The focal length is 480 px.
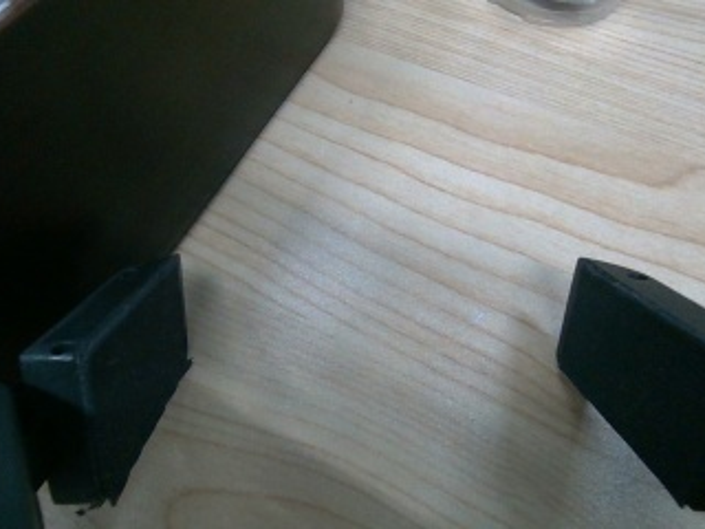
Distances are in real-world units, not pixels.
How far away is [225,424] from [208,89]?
0.068 meters

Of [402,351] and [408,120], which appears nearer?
[402,351]

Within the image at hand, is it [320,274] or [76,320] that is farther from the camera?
[320,274]

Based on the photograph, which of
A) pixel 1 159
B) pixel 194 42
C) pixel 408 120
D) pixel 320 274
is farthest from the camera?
pixel 408 120

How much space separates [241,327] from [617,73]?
13.1cm

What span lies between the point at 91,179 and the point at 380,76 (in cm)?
9.3

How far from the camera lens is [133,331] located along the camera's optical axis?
0.067 m

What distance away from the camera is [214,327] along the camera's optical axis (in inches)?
4.06

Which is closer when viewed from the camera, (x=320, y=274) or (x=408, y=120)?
(x=320, y=274)

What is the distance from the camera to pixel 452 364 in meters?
0.101

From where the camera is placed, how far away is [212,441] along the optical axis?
0.092m

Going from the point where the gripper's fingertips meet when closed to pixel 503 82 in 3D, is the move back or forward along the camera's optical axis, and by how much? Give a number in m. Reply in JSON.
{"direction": "forward", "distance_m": 0.029}

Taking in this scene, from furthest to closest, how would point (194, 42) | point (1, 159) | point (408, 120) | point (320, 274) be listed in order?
1. point (408, 120)
2. point (320, 274)
3. point (194, 42)
4. point (1, 159)

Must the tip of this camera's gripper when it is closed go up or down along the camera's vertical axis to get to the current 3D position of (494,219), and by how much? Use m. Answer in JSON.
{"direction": "up", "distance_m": 0.017}

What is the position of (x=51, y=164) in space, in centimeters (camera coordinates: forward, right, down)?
(6.7, -4.4, -1.5)

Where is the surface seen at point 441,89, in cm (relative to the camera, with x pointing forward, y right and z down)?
(13.9, 2.6, -5.1)

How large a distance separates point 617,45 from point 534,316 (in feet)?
0.325

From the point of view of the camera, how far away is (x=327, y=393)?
98mm

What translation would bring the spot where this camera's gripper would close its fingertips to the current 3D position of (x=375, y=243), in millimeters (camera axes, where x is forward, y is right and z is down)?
(2, 3, -11)

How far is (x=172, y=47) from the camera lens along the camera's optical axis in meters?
0.082

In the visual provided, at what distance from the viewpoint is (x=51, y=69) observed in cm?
6.1

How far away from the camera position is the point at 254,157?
0.125 meters

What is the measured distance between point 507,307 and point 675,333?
0.042 m

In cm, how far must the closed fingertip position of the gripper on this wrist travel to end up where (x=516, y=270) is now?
3.6

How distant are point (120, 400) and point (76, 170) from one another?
0.036 meters

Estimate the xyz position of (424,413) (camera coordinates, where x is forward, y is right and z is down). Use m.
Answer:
(0.097, 0.014, 0.030)

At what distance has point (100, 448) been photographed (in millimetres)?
58
